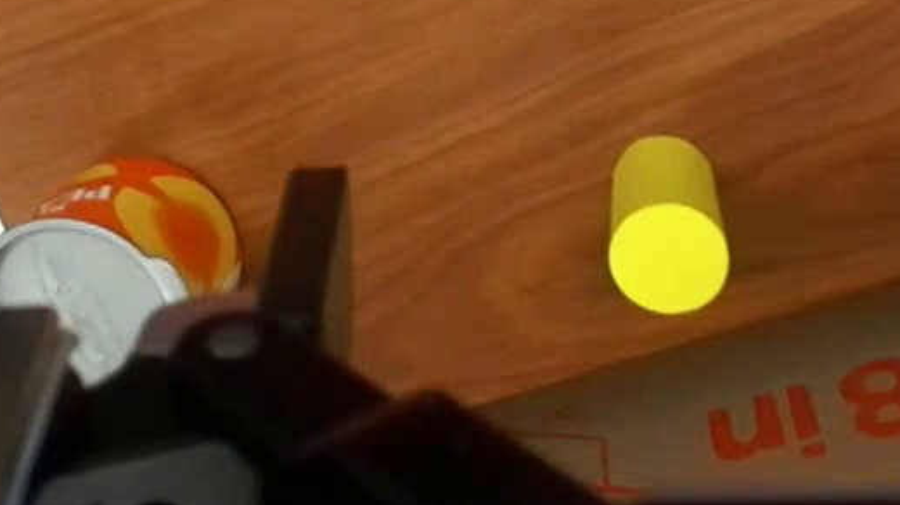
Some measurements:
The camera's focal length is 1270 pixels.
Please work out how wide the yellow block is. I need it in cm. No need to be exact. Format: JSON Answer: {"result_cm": 3}
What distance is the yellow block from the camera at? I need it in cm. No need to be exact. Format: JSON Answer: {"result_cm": 32}
